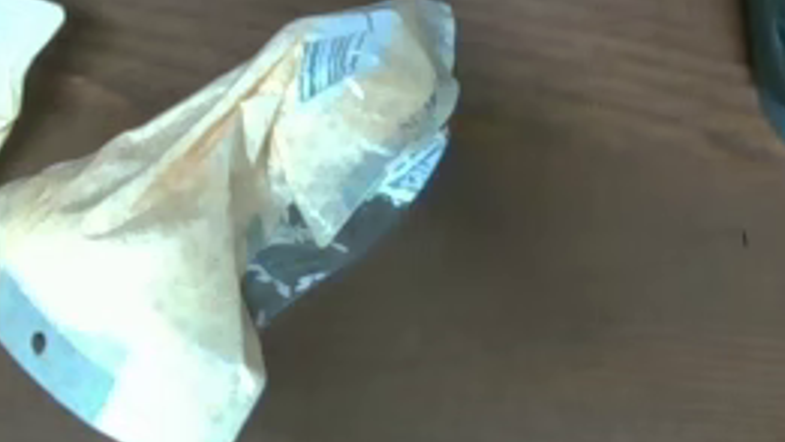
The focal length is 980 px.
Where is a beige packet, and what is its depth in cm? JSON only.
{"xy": [166, 236], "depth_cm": 31.6}
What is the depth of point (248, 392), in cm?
30.5
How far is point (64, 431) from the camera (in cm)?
35.2
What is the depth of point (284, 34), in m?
0.368
